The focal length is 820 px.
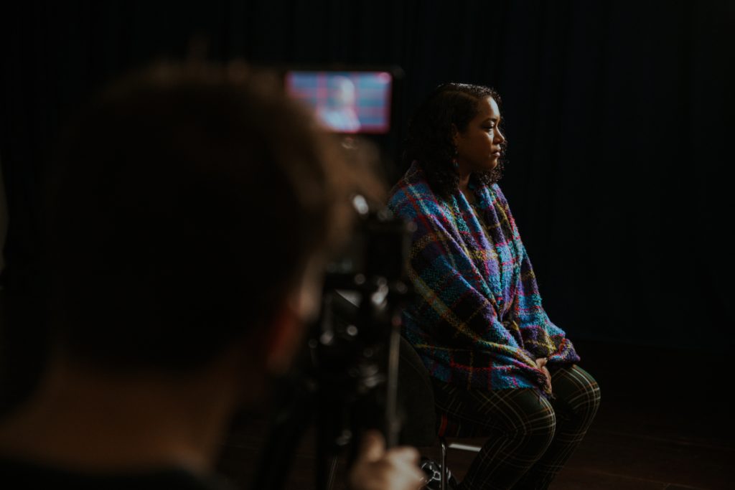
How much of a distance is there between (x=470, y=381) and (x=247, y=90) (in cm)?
155

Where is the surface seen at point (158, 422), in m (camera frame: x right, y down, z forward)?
(-0.13, 0.11, 0.51)

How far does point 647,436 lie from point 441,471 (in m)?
1.30

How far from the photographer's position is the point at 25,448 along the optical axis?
0.50 meters

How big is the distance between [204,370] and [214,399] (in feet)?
0.08

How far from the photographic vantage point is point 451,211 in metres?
2.16

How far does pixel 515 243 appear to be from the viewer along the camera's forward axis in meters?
2.28

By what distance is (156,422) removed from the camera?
0.51m

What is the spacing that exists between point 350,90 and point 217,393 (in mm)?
1276

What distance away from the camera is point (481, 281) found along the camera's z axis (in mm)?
2072

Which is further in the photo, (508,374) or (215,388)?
(508,374)

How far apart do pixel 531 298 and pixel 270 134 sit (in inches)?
71.6

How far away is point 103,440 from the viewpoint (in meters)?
0.50

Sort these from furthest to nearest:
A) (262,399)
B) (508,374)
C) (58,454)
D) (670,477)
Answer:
(670,477)
(508,374)
(262,399)
(58,454)

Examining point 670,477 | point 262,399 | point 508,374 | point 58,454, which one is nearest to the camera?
point 58,454

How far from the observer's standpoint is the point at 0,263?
5500 millimetres

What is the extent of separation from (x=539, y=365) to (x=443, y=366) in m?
0.26

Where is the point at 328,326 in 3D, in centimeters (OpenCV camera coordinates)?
(-6, 12, 116)

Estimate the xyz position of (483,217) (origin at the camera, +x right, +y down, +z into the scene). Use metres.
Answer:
(0.32, -0.08, 2.26)

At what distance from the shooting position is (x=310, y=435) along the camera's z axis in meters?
2.97

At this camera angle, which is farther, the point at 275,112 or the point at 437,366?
the point at 437,366

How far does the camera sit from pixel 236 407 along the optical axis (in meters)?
0.59

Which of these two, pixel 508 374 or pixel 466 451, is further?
pixel 466 451
